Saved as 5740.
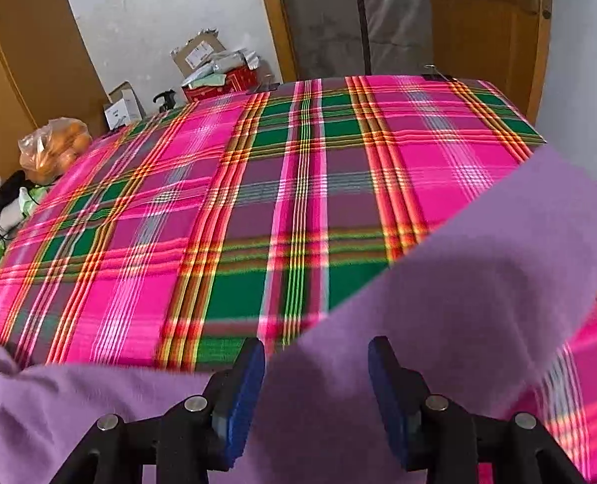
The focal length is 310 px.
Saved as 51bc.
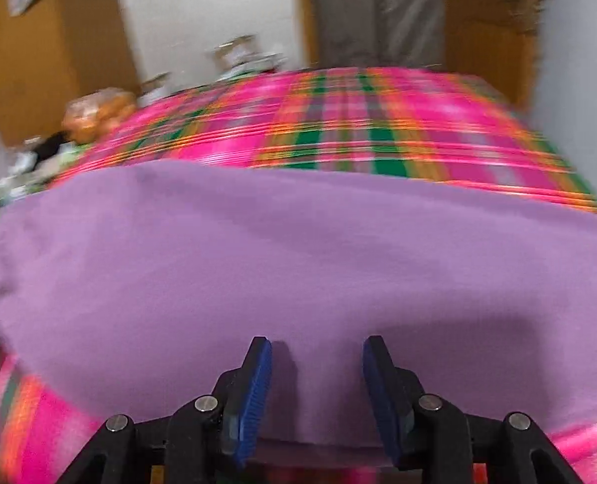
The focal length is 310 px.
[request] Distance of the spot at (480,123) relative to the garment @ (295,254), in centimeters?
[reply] about 30.7 cm
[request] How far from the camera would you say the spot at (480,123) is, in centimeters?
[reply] about 30.9 cm
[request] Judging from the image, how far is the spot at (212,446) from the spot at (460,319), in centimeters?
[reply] about 11.7 cm
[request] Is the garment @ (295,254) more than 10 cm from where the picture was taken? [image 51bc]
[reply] yes
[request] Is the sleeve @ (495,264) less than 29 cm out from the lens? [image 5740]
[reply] yes
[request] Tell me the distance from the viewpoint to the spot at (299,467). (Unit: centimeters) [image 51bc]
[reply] about 9.8 cm
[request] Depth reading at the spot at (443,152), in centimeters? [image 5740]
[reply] about 24.4 cm
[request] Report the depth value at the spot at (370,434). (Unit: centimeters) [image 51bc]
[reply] about 10.0 cm
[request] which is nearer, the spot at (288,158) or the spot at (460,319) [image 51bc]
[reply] the spot at (460,319)
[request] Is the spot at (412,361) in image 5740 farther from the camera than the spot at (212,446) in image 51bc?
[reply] yes
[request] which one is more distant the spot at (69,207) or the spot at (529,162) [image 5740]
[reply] the spot at (69,207)
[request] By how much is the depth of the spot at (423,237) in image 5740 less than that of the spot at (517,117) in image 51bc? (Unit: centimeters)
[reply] 14.1 cm
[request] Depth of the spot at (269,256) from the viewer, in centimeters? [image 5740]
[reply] about 20.0 cm
